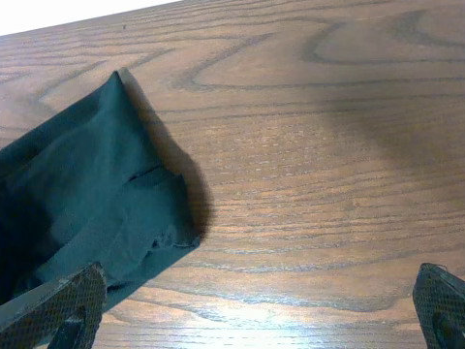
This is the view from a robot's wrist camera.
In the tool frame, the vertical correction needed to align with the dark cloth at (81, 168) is 6.1 cm down.
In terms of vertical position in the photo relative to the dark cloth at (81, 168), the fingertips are further down.
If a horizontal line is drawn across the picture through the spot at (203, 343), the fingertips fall above it.
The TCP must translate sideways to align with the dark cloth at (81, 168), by 18.9 cm left.
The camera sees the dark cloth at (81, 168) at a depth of 33.1 cm.
